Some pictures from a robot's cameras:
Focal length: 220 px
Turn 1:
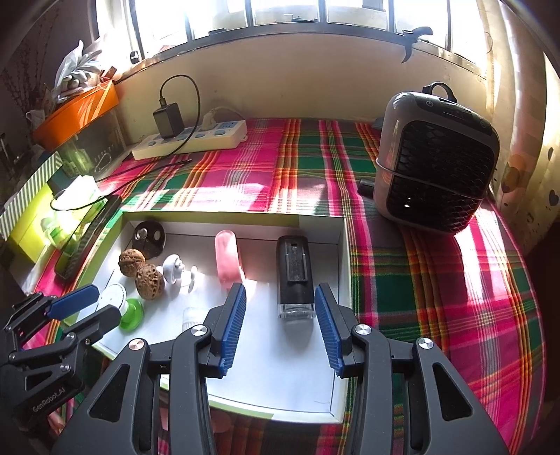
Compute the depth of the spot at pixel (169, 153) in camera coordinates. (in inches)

Roughly 14 inches

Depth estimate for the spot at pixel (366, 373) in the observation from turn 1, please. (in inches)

Roughly 2 inches

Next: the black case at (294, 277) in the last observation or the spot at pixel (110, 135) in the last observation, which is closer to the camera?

The black case at (294, 277) in the last observation

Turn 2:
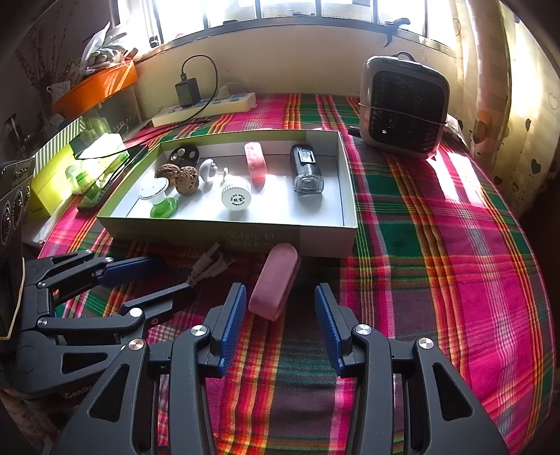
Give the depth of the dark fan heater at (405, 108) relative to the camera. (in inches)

Roughly 8 inches

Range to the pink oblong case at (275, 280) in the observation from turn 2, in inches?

Roughly 5 inches

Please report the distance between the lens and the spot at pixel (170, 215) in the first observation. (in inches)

Roughly 8 inches

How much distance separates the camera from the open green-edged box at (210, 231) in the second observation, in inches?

Roughly 6 inches

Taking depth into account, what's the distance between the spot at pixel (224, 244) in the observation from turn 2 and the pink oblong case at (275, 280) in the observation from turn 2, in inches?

Roughly 2 inches

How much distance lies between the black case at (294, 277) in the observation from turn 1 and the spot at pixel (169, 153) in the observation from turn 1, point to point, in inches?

Roughly 14 inches

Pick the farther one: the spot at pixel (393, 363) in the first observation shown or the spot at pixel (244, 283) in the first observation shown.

The spot at pixel (244, 283) in the first observation shown

